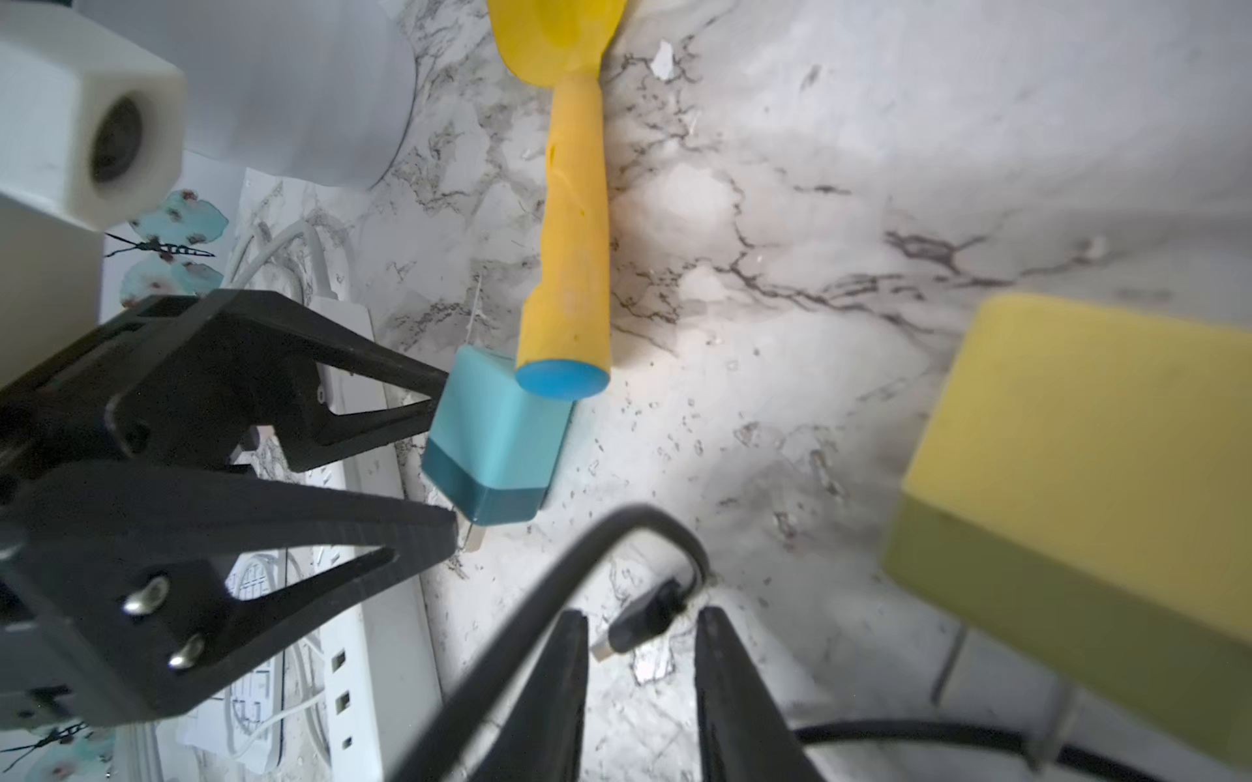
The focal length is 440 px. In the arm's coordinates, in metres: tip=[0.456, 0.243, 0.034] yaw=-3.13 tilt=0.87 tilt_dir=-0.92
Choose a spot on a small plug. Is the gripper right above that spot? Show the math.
Small plug: at (649, 614)
Where the gripper would land: (685, 612)
Error right in the image ~ -0.009 m
Error up in the image ~ -0.001 m
Image right, in the arm's axes = (cos(yaw), sin(yaw)) = (cos(-3.13), sin(-3.13)) = (-1.000, -0.012)
Image up, in the arm's axes = (-sin(yaw), cos(yaw)) = (0.012, -1.000)
Move = error right * image right + error up * image up = -0.009 * (-1.000, -0.012) + (-0.001) * (0.012, -1.000) = (0.009, 0.001) m
New position = tip + move = (0.456, 0.243) + (0.009, 0.001) = (0.465, 0.244) m
Distance to move = sqrt(0.009**2 + 0.001**2) = 0.009 m
Lined up (within 0.02 m)? 0.009 < 0.02, so yes
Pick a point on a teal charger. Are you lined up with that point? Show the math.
Teal charger: at (497, 430)
Where the gripper would land: (685, 612)
Error right in the image ~ -0.047 m
Error up in the image ~ 0.045 m
Image right, in the arm's axes = (cos(yaw), sin(yaw)) = (cos(-3.13), sin(-3.13)) = (-1.000, -0.012)
Image up, in the arm's axes = (-sin(yaw), cos(yaw)) = (0.012, -1.000)
Move = error right * image right + error up * image up = -0.047 * (-1.000, -0.012) + 0.045 * (0.012, -1.000) = (0.048, -0.044) m
New position = tip + move = (0.456, 0.243) + (0.048, -0.044) = (0.504, 0.199) m
Distance to move = sqrt(0.048**2 + (-0.044)**2) = 0.065 m
Lined up (within 0.02 m)? 0.065 >= 0.02, so no
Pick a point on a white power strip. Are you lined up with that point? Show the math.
White power strip: at (385, 698)
Where the gripper would land: (685, 612)
Error right in the image ~ -0.115 m
Error up in the image ~ -0.042 m
Image right, in the arm's axes = (cos(yaw), sin(yaw)) = (cos(-3.13), sin(-3.13)) = (-1.000, -0.012)
Image up, in the arm's axes = (-sin(yaw), cos(yaw)) = (0.012, -1.000)
Move = error right * image right + error up * image up = -0.115 * (-1.000, -0.012) + (-0.042) * (0.012, -1.000) = (0.114, 0.043) m
New position = tip + move = (0.456, 0.243) + (0.114, 0.043) = (0.570, 0.286) m
Distance to move = sqrt(0.114**2 + 0.043**2) = 0.122 m
Lined up (within 0.02 m)? 0.122 >= 0.02, so no
